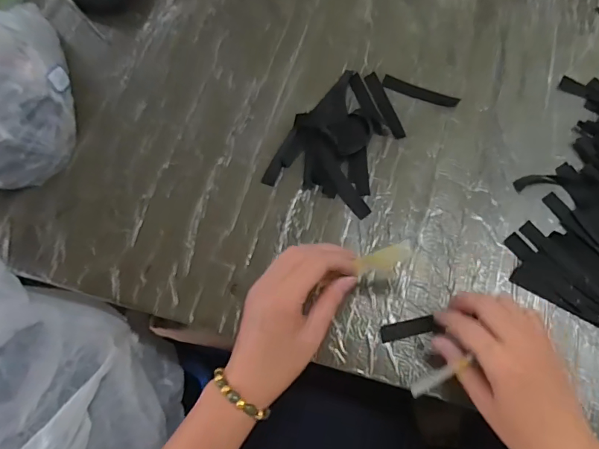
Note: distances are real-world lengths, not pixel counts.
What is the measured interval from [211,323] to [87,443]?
0.508 feet

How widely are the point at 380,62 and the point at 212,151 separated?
21.9cm

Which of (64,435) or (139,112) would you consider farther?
(139,112)

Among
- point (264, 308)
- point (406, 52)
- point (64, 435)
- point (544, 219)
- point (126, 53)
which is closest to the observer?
point (264, 308)

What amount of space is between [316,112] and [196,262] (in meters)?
0.20

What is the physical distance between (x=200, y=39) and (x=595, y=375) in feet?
1.85

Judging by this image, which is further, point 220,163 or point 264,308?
point 220,163

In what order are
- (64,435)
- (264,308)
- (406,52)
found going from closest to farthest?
(264,308)
(64,435)
(406,52)

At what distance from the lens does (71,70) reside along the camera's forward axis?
1.815ft

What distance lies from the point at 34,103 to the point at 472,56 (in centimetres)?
48.0

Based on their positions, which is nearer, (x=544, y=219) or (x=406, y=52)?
(x=544, y=219)

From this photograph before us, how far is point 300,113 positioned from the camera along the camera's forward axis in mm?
487

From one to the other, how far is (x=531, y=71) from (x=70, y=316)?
1.838 ft

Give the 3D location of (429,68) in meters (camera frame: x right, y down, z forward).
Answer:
(0.154, -0.183, 0.488)

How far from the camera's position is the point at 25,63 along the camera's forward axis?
0.51 metres

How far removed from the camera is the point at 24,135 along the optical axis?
50.2 centimetres

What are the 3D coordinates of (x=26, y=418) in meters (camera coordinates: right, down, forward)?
(-0.241, 0.175, 0.464)

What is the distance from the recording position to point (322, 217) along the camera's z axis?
0.46 metres

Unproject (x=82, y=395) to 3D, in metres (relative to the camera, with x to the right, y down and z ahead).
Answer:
(-0.196, 0.158, 0.465)

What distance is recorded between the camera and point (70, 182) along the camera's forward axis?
1.698ft

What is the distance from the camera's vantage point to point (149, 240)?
482 mm

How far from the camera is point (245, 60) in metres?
0.54

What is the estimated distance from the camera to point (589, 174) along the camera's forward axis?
399mm
